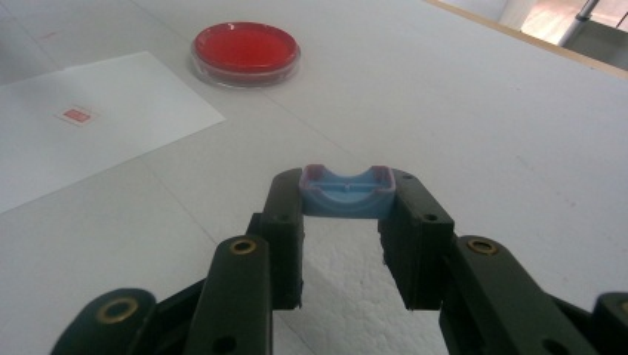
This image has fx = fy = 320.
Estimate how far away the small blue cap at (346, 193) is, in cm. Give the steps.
True span ~ 1.0 cm
Edge pixels: (346, 218), (347, 176)
Span in the image = sqrt((347 - 346)**2 + (218 - 176)**2) = 42 px
Distance from the camera = focal length * true span / span in the image = 320 * 1.0 / 42 = 7.6 cm
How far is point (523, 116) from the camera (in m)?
0.243
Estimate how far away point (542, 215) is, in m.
0.175
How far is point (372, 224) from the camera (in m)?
0.158
